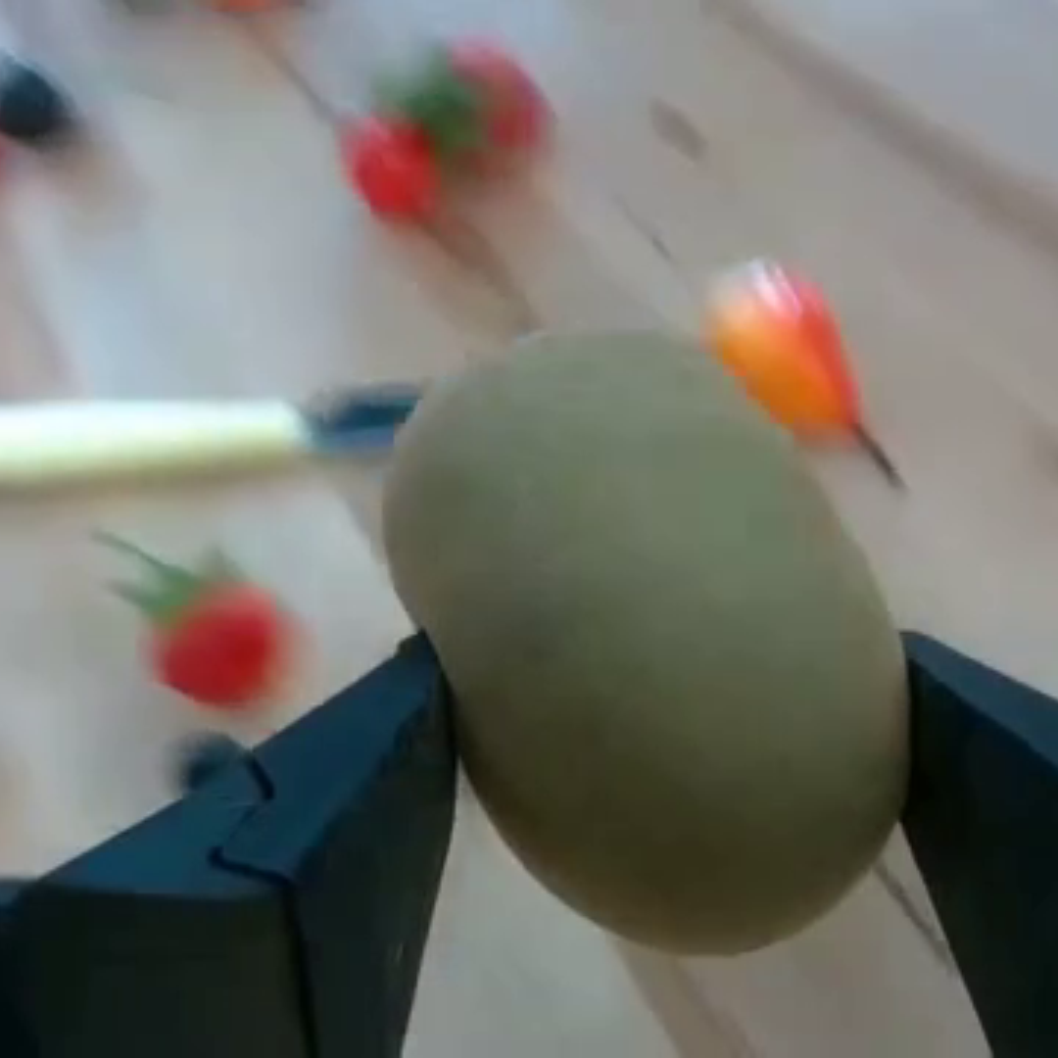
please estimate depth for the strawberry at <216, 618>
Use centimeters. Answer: The strawberry at <216, 618> sits about 19.4 cm away.
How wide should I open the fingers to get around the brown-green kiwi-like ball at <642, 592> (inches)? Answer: It's about 1.7 in across.
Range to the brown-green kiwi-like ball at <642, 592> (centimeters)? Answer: Somewhere near 8.5 cm.
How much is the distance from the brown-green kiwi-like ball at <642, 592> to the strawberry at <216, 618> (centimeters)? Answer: 13.7 cm or so.
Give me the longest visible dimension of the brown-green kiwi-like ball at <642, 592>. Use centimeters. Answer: Around 6.3 cm, longest side.
